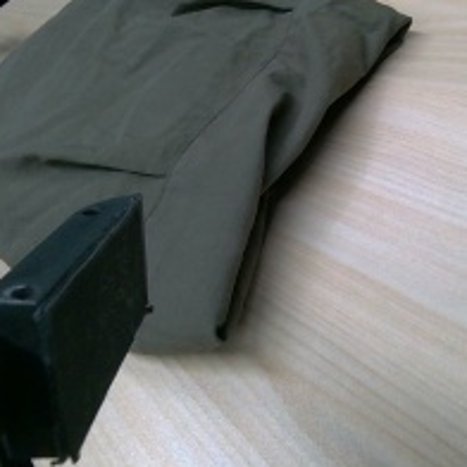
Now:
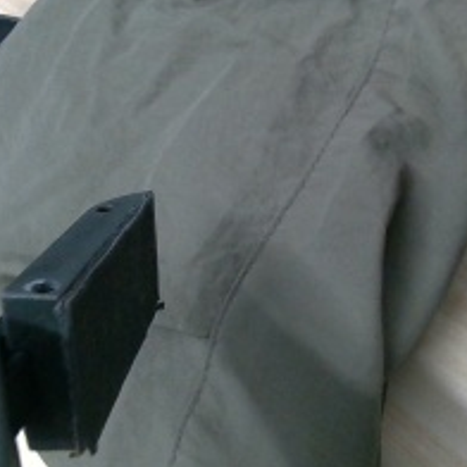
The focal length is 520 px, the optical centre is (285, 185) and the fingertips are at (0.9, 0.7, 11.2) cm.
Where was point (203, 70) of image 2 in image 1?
[175, 49]
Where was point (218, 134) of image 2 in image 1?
[180, 81]
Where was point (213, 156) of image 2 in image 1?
[177, 91]
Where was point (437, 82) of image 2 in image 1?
[311, 53]
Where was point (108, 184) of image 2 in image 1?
[100, 117]
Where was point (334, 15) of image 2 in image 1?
[259, 23]
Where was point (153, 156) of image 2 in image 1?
[136, 96]
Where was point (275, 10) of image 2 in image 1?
[223, 19]
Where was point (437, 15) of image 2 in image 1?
[314, 19]
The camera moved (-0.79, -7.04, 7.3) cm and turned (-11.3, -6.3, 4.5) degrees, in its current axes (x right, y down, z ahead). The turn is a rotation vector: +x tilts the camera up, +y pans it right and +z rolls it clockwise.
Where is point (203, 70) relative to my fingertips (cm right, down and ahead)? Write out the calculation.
Same point in image 1: (175, 49)
Lens distortion: small
With the camera's turn undone = (175, 49) rotated by (11.3, 6.3, -4.5) degrees = (213, -57)
Shift in y = -57 - 70 = -127 px
Pixels from centre = -57 - 185 = -242 px
Depth = (focal length · move down - pixels from centre · move ahead) / shift = (520 · (-7.04) - (-242) · 7.3) / (-127) = (-3660.8 - (-1766.6)) / (-127) = -1894.2 / (-127) = 14.9 cm
Right of the camera = (x - centre x) · depth / focal length = (203 - 285) · 14.9 / 520 = -2.3 cm
Down from the camera = (y - centre y) · depth / focal length = (70 - 185) · 14.9 / 520 = -3.3 cm
Offset = (right, down, depth) - fingertips = (-2.3, -3.3, 14.9) - (0.9, 0.7, 11.2) = (-3.2, -4.0, 3.7) cm
Is that point where the fingertips would close? no
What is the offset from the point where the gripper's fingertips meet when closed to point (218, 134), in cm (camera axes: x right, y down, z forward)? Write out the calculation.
Same point in image 1: (180, 81)
Lens distortion: small
With the camera's turn undone = (180, 81) rotated by (11.3, 6.3, -4.5) degrees = (222, -22)
Shift in y = -22 - 134 = -156 px
Pixels from centre = -22 - 185 = -207 px
Depth = (focal length · move down - pixels from centre · move ahead) / shift = (520 · (-7.04) - (-207) · 7.3) / (-156) = (-3660.8 - (-1511.1)) / (-156) = -2149.7 / (-156) = 13.8 cm
Right of the camera = (x - centre x) · depth / focal length = (218 - 285) · 13.8 / 520 = -1.8 cm
Down from the camera = (y - centre y) · depth / focal length = (134 - 185) · 13.8 / 520 = -1.4 cm
Offset = (right, down, depth) - fingertips = (-1.8, -1.4, 13.8) - (0.9, 0.7, 11.2) = (-2.7, -2.1, 2.6) cm
Is that point where the fingertips would close? no
